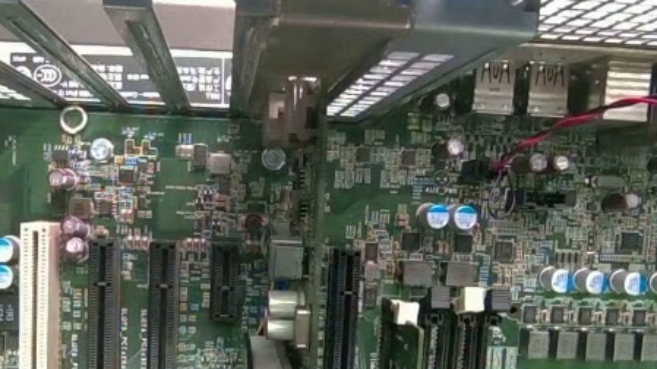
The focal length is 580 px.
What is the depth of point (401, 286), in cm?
20.3
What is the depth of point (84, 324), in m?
0.200
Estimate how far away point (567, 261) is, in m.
0.204
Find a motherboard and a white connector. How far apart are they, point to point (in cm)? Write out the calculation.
Motherboard: at (505, 325), depth: about 20.5 cm
White connector: at (40, 290), depth: about 18.7 cm
Offset in the image plane: about 16.1 cm
Depth offset = 20.5 - 18.7 = 1.8 cm
Total distance = sqrt(offset in the image plane^2 + depth offset^2) = sqrt(16.1^2 + 1.8^2) = 16.2 cm
